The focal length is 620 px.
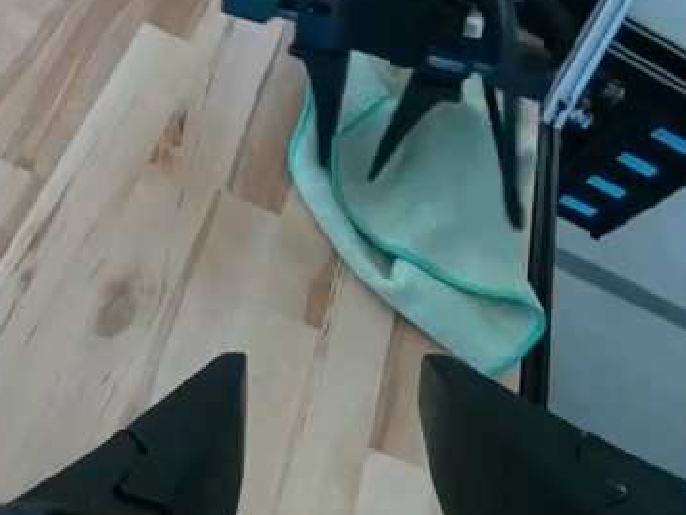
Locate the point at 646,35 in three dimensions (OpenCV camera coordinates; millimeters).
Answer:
(294, -216, 640)

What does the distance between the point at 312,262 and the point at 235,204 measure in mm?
60

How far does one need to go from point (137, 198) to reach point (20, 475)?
0.163 m

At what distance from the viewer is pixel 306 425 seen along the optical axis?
0.340 metres

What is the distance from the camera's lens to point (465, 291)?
0.393 metres

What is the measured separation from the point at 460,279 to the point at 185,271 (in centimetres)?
16.7

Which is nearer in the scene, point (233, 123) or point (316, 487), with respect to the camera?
point (316, 487)

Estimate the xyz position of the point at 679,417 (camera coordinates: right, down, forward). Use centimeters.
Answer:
(89.4, 43.1, 172.7)

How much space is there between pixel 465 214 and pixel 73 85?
0.850 ft

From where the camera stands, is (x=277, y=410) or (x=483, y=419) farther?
(x=277, y=410)

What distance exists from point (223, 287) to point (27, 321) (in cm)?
10.7

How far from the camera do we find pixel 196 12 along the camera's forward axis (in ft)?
1.448

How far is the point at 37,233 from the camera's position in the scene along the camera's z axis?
0.323 meters

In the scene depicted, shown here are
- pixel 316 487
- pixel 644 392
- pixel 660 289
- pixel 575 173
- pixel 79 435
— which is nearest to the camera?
pixel 79 435

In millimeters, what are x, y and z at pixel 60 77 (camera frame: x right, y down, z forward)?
(-174, -111, 371)

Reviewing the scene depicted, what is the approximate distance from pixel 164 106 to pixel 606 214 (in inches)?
21.97

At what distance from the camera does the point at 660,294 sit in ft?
6.295

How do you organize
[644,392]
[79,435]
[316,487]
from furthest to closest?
1. [644,392]
2. [316,487]
3. [79,435]

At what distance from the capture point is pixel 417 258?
0.392 metres

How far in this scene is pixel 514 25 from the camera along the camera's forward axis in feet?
1.051

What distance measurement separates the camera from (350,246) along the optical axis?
15.37 inches

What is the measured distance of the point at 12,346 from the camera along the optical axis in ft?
0.959

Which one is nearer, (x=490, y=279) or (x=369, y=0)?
(x=369, y=0)
